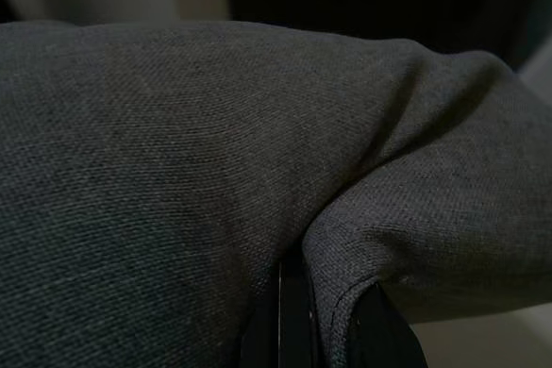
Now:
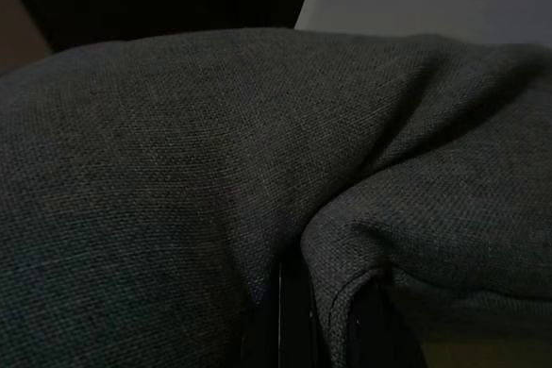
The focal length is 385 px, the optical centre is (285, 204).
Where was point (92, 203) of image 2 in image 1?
moved
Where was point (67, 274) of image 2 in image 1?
on the gripper
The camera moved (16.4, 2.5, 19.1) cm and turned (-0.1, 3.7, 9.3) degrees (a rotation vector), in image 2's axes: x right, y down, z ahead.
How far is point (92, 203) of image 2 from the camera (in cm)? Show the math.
Match in image 1: it moved, so can't triangulate
Estimated depth ≈ 7.2 cm
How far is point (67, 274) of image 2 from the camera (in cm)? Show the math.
Match in image 1: it moves with the camera, so can't triangulate
Estimated depth ≈ 6.7 cm
